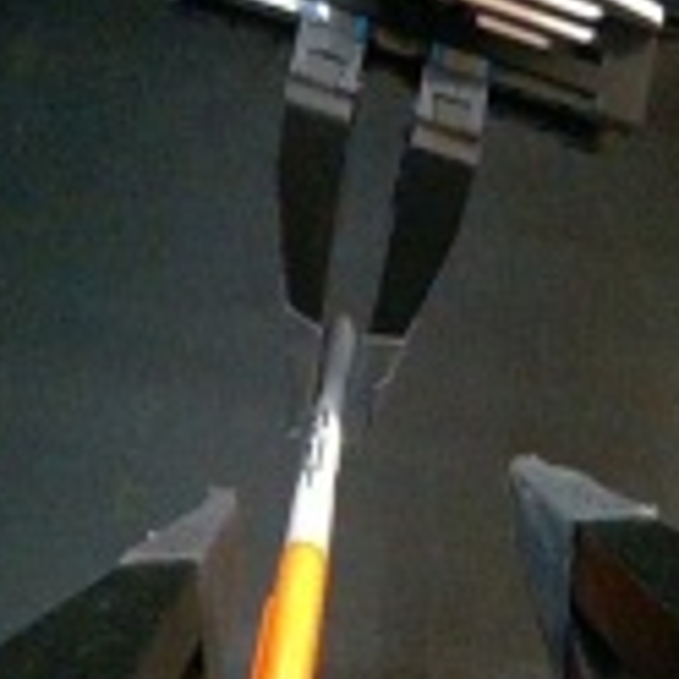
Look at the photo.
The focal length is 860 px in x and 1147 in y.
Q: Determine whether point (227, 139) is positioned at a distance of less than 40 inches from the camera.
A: yep
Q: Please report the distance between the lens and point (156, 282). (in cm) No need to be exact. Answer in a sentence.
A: The depth of point (156, 282) is 49 centimeters.
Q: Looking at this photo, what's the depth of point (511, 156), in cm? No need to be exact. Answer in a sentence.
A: In camera coordinates, point (511, 156) has a depth of 58 centimeters.
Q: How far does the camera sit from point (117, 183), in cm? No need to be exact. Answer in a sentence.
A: Seen from the camera, point (117, 183) lies at a depth of 54 centimeters.
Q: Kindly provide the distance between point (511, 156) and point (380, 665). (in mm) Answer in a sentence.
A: The vector from point (511, 156) to point (380, 665) has a length of 305 millimeters.
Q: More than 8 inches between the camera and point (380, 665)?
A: yep
